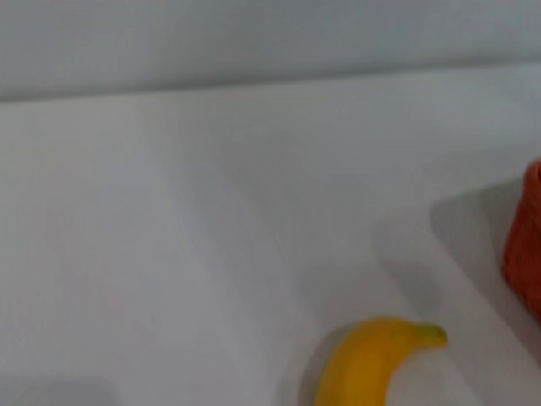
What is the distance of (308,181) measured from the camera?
46.1 cm

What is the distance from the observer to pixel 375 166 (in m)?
0.492

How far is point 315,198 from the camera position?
0.449 metres

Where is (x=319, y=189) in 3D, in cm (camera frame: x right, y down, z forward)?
(4.9, -1.4, 45.6)

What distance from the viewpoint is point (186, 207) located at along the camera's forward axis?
16.42 inches

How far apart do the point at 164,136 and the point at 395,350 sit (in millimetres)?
271

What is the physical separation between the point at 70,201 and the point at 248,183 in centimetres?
14.4

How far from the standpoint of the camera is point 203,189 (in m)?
0.433

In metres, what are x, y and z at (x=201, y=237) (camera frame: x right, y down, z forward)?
(-0.049, 0.025, 0.401)

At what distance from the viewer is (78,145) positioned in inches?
17.38

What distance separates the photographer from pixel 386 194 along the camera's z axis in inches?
18.42

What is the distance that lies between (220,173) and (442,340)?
0.221 m

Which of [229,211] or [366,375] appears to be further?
[229,211]

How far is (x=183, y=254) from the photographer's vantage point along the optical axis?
0.388 m

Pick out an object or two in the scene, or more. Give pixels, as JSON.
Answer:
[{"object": "basket", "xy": [526, 245]}]

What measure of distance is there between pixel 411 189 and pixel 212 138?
0.190 metres
